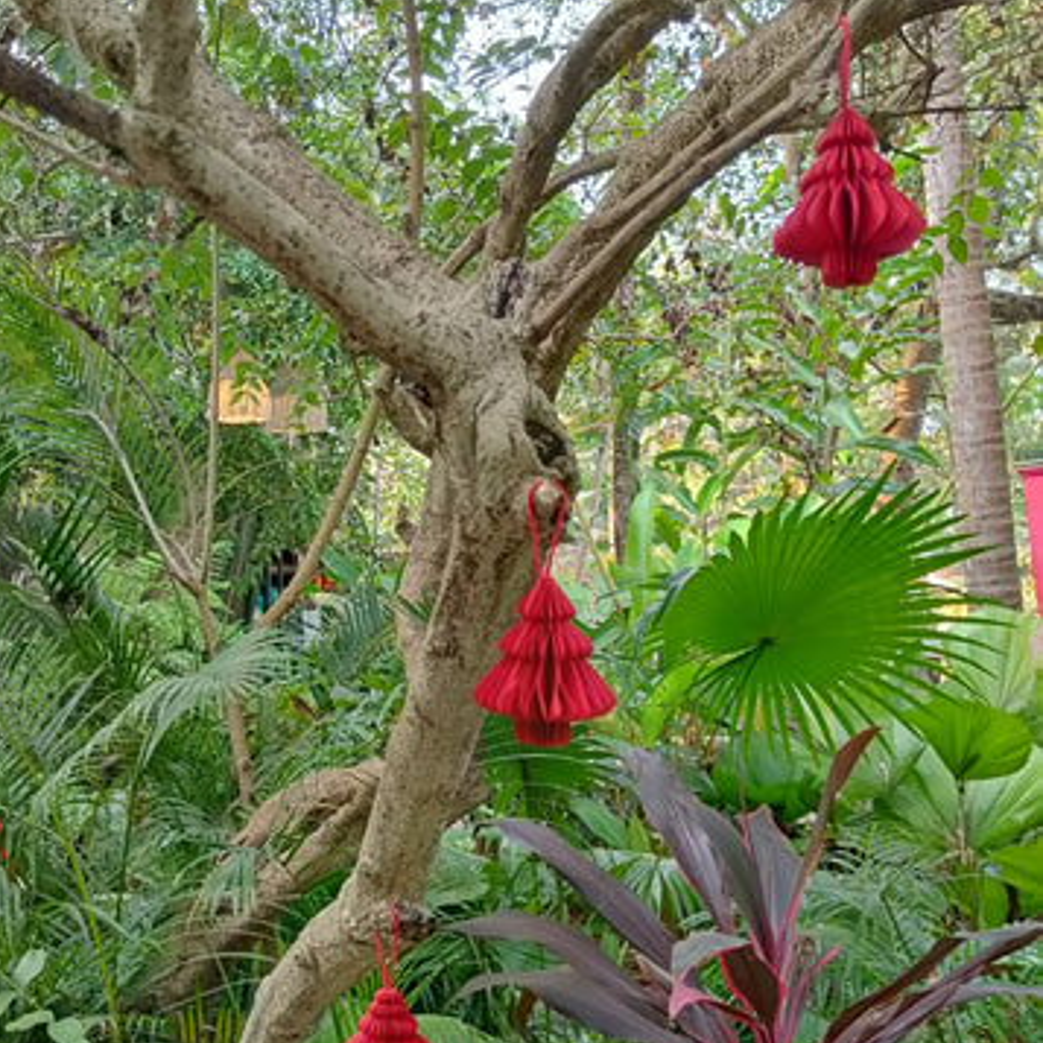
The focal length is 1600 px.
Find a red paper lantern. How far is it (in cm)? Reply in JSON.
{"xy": [848, 200], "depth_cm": 116.5}
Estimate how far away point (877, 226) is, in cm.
116.1
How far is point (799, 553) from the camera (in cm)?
170.8
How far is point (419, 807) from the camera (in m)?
1.257
